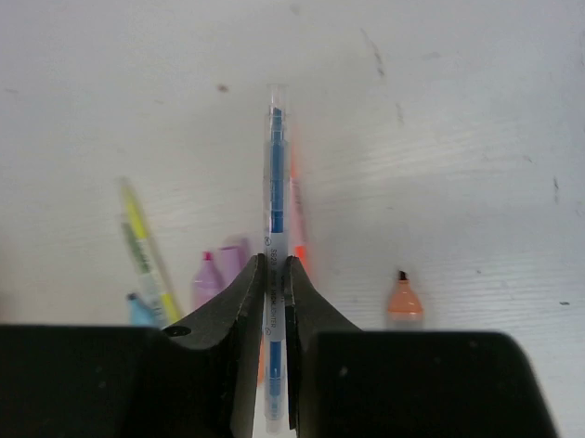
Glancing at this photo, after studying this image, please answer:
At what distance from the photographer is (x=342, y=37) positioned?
244mm

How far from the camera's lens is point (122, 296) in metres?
0.31

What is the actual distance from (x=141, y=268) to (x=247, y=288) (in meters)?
0.23

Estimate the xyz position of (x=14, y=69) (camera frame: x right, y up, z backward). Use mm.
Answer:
(-249, 134, -324)

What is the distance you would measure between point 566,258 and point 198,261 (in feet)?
0.82

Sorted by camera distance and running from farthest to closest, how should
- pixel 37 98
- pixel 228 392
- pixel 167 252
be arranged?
pixel 37 98 > pixel 167 252 > pixel 228 392

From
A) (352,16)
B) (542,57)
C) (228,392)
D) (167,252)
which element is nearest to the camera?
(228,392)

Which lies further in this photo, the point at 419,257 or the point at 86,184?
the point at 86,184

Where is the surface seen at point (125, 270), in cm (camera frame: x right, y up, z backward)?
(-14.3, -4.4, -30.9)

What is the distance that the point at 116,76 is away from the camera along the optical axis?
295mm

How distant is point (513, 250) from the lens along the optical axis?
226 mm

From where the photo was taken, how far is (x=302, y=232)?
26.2cm

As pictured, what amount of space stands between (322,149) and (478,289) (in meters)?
0.14

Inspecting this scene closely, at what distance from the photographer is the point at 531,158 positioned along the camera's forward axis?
0.22m

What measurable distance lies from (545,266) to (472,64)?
0.13m

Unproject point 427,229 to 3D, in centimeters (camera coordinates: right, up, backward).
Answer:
(8.9, -0.7, -23.9)

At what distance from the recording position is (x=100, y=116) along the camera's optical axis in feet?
0.99

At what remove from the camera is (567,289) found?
0.22 metres

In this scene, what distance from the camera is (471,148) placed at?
0.23 meters

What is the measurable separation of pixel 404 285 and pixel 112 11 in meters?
0.31

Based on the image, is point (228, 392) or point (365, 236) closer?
point (228, 392)

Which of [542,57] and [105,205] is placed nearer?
[542,57]

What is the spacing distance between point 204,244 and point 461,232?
0.18m
